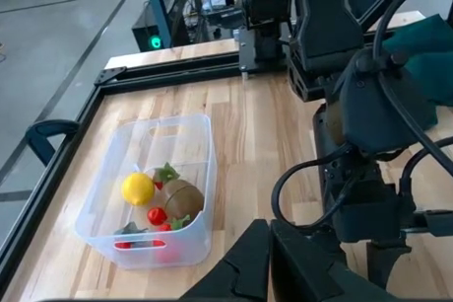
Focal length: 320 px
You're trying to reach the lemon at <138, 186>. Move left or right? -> left
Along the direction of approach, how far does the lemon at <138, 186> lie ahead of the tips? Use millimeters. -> 295
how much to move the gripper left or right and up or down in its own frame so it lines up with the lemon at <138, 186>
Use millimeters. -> left by 151, down by 94
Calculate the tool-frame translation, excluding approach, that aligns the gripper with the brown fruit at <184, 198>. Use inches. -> left by 3.4, down by 4.0
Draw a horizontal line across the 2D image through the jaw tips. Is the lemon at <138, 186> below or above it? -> above
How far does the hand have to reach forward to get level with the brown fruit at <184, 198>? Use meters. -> 0.271
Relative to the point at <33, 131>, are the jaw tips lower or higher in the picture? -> lower
